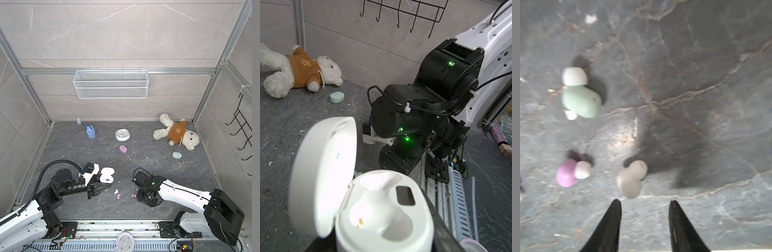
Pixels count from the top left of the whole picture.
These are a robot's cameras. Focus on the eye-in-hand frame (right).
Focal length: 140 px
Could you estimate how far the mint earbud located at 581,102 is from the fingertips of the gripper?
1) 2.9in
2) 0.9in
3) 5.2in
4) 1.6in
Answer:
1
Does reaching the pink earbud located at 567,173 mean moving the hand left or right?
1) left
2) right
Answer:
1
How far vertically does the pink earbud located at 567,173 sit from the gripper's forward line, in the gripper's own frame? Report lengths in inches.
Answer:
up: 0.5in
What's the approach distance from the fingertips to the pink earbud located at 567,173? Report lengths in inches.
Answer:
0.6in
